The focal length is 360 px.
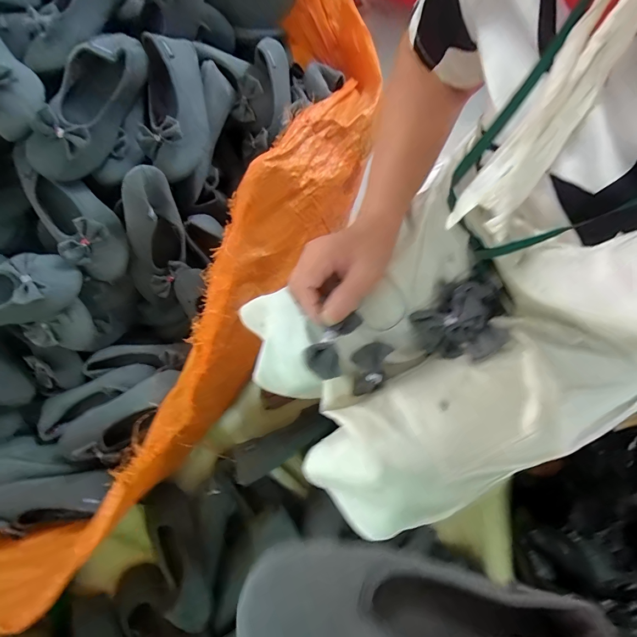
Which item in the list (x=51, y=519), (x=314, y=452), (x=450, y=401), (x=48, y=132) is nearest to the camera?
(x=450, y=401)

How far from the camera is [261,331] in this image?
0.473m

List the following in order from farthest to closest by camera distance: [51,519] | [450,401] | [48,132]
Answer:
1. [51,519]
2. [48,132]
3. [450,401]

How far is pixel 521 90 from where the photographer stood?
0.207m

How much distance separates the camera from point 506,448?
1.118ft

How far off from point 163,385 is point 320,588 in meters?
0.454

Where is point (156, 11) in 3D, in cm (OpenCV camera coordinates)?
(-27.5, -52.1, 61.7)

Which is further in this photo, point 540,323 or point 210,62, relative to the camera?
point 210,62

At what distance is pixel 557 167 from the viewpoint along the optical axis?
231 millimetres

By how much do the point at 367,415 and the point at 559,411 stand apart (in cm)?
18.4

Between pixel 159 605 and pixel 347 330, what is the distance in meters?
0.709

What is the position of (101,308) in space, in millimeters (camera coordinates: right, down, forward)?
(-375, -17, 629)

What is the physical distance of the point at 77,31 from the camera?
23.26 inches

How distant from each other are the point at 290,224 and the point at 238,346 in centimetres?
21.8

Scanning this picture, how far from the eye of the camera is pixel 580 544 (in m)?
0.485

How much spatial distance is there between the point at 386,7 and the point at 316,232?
3.834ft

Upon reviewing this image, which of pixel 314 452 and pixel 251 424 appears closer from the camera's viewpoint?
pixel 314 452

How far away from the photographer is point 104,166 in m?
0.587

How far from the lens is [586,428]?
1.191 feet

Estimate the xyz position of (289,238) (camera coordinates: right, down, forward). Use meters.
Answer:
(-0.049, -0.134, 0.606)

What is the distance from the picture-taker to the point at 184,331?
73.9cm

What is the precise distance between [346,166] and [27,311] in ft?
1.853

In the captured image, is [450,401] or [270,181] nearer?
[450,401]
